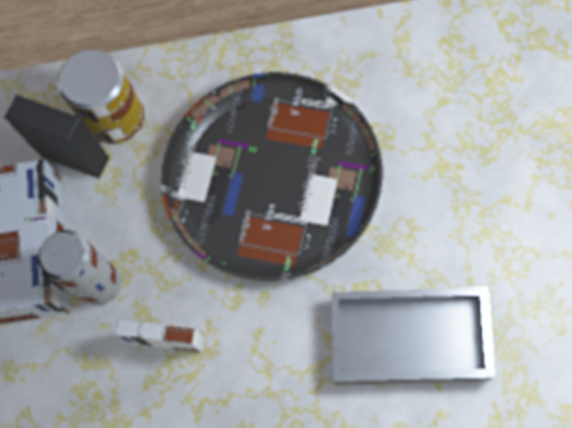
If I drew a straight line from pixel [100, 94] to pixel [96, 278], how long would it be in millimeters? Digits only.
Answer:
204
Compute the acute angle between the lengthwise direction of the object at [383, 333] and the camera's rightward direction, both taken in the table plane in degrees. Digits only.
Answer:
0
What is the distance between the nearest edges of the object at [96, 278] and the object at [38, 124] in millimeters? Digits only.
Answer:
103
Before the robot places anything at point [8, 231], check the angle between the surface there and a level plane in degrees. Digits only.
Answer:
0
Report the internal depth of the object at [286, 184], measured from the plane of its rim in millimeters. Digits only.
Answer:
22
